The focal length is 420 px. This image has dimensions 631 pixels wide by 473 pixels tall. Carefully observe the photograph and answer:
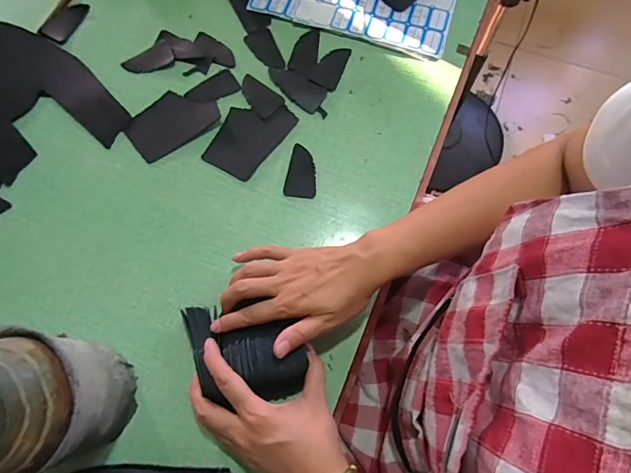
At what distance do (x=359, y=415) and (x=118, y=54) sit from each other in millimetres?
540

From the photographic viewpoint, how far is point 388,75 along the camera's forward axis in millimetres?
534

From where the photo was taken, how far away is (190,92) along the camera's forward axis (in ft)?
1.737

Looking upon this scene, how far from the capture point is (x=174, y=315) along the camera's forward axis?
44.8 cm

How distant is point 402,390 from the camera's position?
41.1 centimetres

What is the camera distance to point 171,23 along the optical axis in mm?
554

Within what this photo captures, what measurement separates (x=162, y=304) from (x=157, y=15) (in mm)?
385

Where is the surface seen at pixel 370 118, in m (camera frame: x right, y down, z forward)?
(0.067, -0.145, 0.517)

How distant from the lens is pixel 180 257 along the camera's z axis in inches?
18.31

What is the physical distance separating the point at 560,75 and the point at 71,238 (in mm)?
1551

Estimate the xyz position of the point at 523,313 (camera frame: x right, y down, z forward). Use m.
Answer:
(0.129, 0.048, 0.261)

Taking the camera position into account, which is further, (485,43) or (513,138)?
(513,138)

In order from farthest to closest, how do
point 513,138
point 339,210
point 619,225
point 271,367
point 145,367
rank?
point 513,138, point 339,210, point 145,367, point 271,367, point 619,225

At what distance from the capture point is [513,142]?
1346 millimetres

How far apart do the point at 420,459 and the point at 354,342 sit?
0.396 feet

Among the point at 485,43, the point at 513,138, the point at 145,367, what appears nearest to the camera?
the point at 145,367

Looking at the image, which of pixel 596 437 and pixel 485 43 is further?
pixel 485 43

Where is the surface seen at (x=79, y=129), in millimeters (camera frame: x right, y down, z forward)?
(-286, -130, 510)

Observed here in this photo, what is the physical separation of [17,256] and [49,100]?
19.7cm

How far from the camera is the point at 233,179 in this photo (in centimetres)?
49.3

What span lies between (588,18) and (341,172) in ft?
5.259

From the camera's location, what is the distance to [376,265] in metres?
0.388

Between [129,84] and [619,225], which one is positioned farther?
[129,84]
